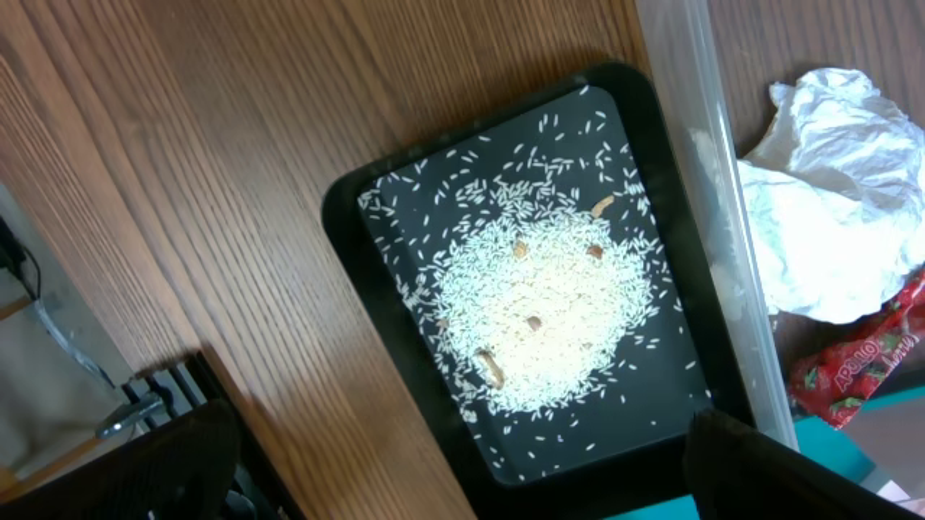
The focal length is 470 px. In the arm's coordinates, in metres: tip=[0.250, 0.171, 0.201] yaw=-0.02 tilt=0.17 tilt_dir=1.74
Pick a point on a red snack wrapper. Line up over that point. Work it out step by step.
Red snack wrapper: pixel (836, 376)
Where the gripper would land: (477, 214)
Error right in the image ≈ 0.218 m
Error up in the image ≈ -0.088 m
Image right, in the arm's axes = (cos(yaw), sin(yaw)) = (cos(-0.02), sin(-0.02)) = (1.000, -0.020)
Image up, in the arm's axes = (-sin(yaw), cos(yaw)) = (0.020, 1.000)
Move = error right × image right + error up × image up = 0.218 × (1.000, -0.020) + (-0.088) × (0.020, 1.000) = (0.216, -0.092) m
Target = tip + move = (0.250, 0.171) + (0.216, -0.092) = (0.466, 0.079) m
Length of the move = √(0.216² + (-0.092)²) = 0.235 m
Lined up before moving (within 0.02 m)? 0.235 ≥ 0.02, so no
